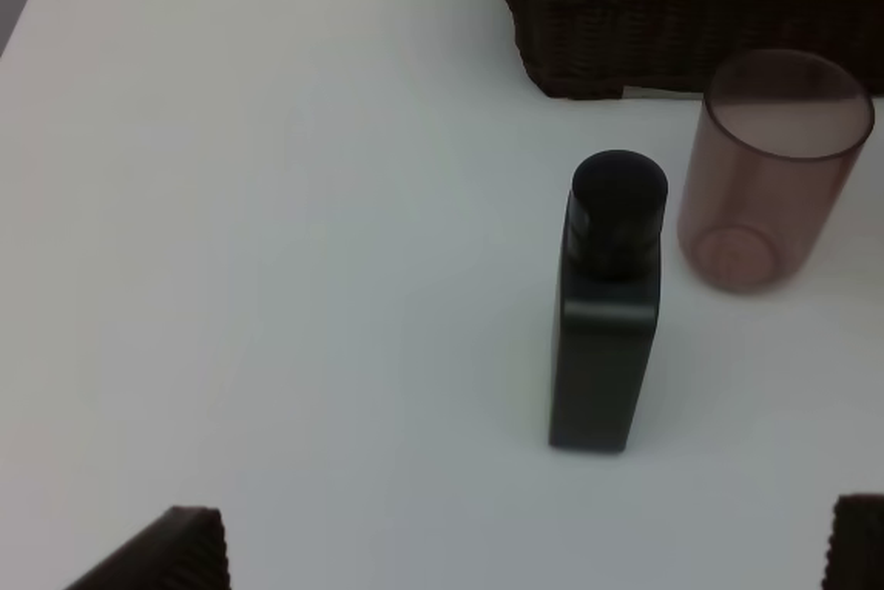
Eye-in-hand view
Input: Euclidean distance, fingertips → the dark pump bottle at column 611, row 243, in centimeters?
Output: 18.6 cm
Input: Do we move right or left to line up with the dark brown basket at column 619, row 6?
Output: right
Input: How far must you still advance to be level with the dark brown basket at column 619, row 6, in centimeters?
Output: 36.2 cm
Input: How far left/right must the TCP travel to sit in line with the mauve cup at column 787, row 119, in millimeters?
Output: 120 mm right
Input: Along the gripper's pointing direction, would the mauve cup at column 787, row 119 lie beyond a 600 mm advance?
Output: no
